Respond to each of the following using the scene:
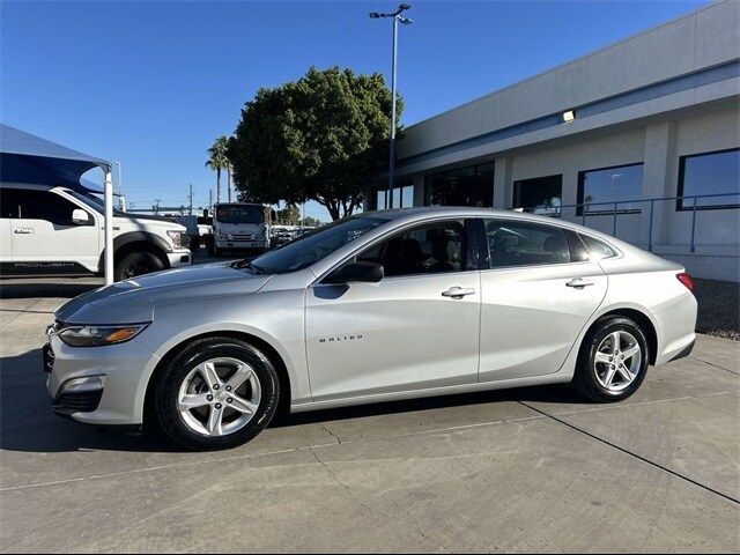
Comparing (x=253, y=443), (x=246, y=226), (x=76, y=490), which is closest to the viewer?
(x=76, y=490)

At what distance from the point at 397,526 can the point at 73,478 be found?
1.86 m

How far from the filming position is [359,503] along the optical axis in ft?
9.73

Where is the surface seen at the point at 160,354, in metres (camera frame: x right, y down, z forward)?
(-1.23, 0.45, 3.34)

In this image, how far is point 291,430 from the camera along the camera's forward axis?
390 cm

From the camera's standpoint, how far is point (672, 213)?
13.4 metres

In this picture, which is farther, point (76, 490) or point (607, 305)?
point (607, 305)

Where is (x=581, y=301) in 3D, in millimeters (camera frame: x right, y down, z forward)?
(1600, 180, 4332)

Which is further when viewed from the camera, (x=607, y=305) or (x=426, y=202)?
(x=426, y=202)

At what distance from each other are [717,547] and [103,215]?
919cm

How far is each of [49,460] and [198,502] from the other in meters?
1.16

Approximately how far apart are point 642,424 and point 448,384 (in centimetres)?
146

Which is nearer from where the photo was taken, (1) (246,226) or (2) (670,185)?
(2) (670,185)

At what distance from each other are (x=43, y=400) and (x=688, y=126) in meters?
13.7

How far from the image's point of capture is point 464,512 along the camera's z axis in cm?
288

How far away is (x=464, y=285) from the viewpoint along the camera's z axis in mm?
4004

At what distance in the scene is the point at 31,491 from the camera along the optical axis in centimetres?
305

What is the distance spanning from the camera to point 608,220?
50.4 feet

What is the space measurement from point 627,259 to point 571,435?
1605 mm

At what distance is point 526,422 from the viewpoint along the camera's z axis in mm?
4133

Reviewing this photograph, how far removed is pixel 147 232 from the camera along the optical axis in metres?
9.36

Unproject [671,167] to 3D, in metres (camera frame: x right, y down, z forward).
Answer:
(6.97, -2.56, 13.23)

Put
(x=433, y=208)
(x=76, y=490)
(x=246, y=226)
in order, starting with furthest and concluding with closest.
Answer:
1. (x=246, y=226)
2. (x=433, y=208)
3. (x=76, y=490)
